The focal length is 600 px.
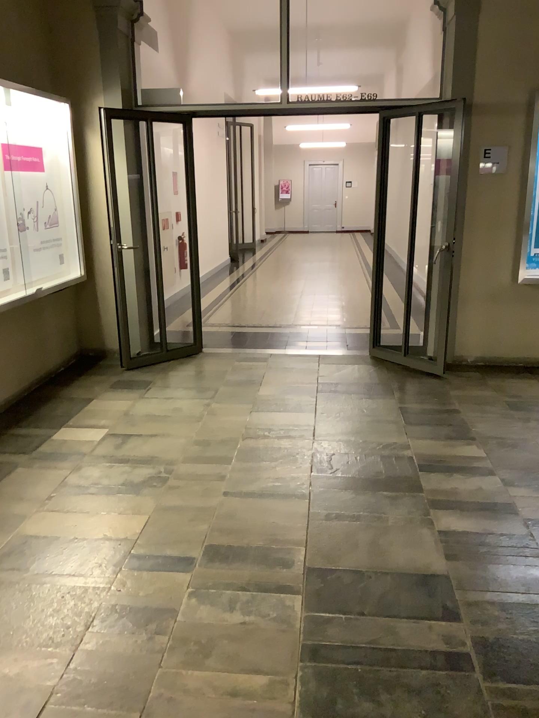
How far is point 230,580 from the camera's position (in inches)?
94.1

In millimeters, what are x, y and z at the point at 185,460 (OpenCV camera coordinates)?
(-480, 630, 3451)

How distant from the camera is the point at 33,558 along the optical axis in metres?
2.54

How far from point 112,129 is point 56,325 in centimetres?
163

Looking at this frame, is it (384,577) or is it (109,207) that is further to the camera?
(109,207)

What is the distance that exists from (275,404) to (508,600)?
226cm

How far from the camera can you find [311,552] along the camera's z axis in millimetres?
2562

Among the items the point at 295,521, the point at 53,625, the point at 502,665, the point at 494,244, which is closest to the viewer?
the point at 502,665

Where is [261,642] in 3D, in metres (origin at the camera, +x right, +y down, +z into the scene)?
(-0.03, 1.01, 2.06)

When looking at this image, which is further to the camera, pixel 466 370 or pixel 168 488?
pixel 466 370

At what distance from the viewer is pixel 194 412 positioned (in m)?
4.13

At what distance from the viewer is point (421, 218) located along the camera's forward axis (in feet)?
15.6

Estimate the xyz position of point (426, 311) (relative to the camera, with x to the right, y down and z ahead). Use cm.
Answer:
(127, -32, 479)

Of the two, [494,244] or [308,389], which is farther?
[494,244]

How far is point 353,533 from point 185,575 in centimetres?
78

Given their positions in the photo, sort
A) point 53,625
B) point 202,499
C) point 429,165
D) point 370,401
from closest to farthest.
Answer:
point 53,625
point 202,499
point 370,401
point 429,165

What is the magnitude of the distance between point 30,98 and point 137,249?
1.34 m

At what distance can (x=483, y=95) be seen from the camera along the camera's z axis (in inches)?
190

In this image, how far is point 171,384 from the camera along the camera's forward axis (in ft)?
15.3

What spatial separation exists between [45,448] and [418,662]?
99.6 inches

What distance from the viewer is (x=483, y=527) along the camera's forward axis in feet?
8.96

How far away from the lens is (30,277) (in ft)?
14.8

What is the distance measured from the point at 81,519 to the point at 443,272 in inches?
128
